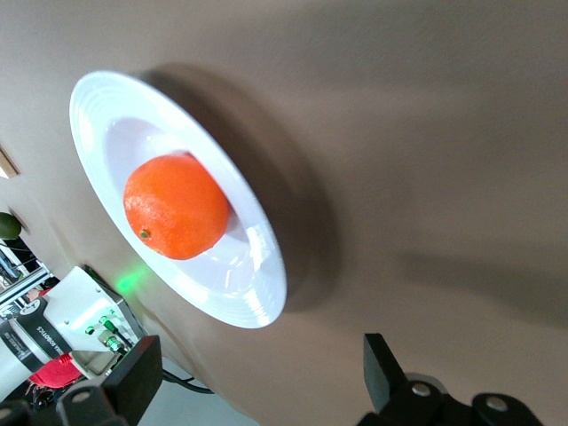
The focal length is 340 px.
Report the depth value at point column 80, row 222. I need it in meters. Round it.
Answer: 0.57
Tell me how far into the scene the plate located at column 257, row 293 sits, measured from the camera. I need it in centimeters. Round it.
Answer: 25
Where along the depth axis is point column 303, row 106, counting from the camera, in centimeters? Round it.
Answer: 17
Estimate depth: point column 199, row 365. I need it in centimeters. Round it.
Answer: 63
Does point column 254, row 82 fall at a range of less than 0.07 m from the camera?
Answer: no
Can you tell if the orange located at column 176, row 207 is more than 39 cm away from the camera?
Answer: no
